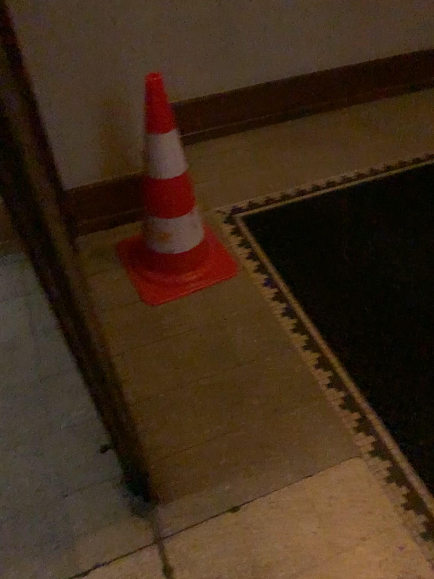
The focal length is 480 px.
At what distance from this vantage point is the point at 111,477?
53.2 inches

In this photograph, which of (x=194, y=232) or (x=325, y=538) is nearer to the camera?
(x=325, y=538)

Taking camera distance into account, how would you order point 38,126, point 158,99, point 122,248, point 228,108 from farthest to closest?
1. point 228,108
2. point 122,248
3. point 158,99
4. point 38,126

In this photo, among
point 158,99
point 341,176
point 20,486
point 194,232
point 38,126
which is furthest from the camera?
point 341,176

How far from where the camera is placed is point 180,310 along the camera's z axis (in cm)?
176

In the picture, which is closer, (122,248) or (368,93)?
(122,248)

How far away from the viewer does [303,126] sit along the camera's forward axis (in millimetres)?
2609

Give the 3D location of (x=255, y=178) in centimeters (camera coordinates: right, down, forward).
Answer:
(19, -50, 230)

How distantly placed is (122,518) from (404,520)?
752 mm

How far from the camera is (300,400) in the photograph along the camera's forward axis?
1503mm

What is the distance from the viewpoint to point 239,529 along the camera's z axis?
126cm

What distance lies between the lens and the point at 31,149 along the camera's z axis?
495 millimetres

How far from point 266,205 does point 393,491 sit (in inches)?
50.3

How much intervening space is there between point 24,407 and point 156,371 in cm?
42

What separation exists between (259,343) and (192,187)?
907mm

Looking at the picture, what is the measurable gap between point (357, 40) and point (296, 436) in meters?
2.10

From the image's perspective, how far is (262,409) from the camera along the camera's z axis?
58.4 inches

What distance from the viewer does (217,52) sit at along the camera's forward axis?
2.26 m

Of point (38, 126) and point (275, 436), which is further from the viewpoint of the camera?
point (275, 436)

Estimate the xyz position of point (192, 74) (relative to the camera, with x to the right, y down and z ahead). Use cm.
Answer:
(-11, -100, 229)

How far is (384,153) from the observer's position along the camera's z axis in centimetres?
243

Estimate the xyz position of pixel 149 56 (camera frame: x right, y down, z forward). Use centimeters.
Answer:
(-26, -88, 186)

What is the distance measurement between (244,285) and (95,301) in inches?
22.2
